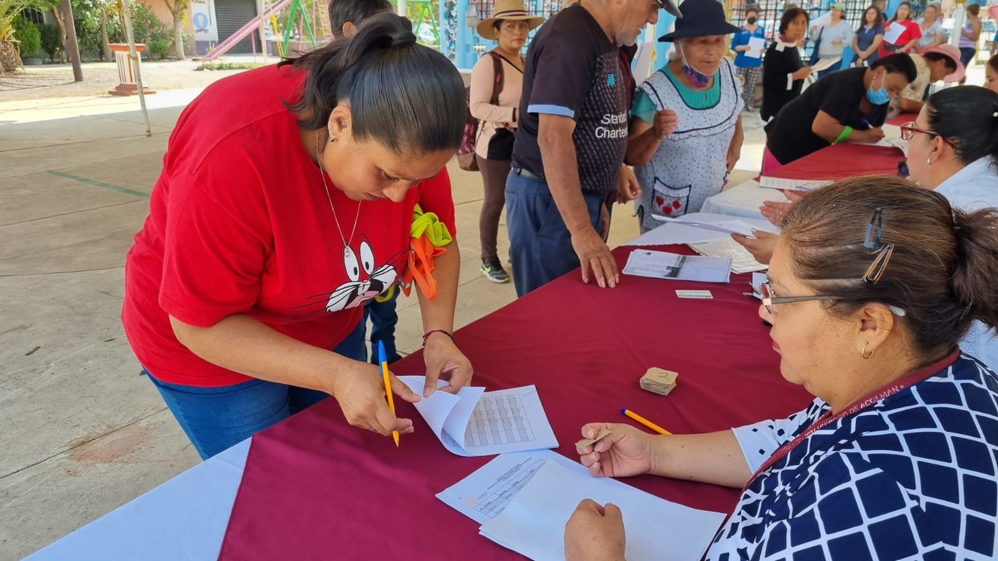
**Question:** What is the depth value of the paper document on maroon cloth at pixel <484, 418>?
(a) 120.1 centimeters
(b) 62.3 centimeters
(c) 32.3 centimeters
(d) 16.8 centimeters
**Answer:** (a) 120.1 centimeters

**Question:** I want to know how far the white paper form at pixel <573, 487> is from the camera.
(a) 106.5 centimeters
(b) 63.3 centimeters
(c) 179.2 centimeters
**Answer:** (a) 106.5 centimeters

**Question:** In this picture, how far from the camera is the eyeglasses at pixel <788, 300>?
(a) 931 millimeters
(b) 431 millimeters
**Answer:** (a) 931 millimeters

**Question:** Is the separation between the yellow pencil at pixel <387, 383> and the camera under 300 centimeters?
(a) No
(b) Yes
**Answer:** (b) Yes

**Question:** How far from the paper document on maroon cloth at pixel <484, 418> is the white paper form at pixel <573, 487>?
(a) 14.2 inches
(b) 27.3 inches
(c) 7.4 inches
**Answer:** (c) 7.4 inches

